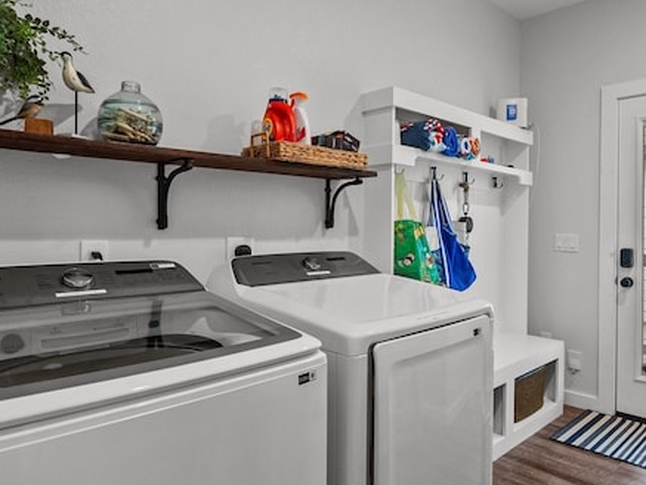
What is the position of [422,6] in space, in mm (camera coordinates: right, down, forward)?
(552, -1307, 2729)

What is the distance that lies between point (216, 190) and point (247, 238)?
0.22m

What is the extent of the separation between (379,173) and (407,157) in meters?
0.15

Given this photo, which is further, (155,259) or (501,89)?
(501,89)

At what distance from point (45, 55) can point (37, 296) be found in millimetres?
718

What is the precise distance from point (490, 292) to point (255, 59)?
2109mm

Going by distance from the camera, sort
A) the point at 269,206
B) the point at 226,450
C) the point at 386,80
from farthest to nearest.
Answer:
1. the point at 386,80
2. the point at 269,206
3. the point at 226,450

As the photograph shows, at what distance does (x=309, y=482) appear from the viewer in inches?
43.8

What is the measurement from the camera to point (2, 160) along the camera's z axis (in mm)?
1467

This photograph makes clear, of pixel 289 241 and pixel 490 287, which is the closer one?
pixel 289 241

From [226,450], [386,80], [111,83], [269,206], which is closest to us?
[226,450]

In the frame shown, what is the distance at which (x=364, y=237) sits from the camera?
237 cm

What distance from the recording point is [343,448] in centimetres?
127

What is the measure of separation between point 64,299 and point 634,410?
126 inches

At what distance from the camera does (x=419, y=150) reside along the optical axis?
239 cm

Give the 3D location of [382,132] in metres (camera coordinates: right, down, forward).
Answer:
(0.28, -0.52, 2.33)

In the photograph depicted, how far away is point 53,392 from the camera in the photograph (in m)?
0.84

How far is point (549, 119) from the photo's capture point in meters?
3.38

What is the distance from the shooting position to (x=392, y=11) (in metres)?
2.55

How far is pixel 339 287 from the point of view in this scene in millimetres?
1797

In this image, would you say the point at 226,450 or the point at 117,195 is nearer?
the point at 226,450

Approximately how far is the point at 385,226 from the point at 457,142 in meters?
0.63

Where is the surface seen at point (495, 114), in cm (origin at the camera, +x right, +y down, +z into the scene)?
(118, -87, 334)
